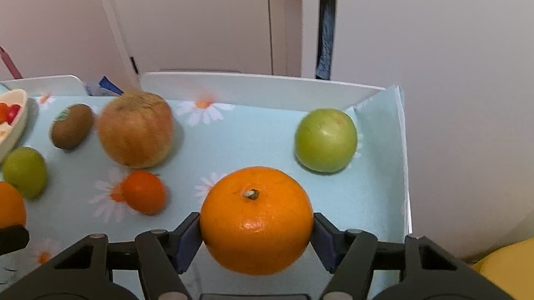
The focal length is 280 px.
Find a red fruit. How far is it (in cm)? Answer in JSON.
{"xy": [15, 107], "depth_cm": 31.6}
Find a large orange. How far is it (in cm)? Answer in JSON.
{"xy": [257, 214], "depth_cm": 11.4}
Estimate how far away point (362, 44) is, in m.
0.29
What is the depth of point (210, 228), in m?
0.12
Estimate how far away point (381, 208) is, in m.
0.19
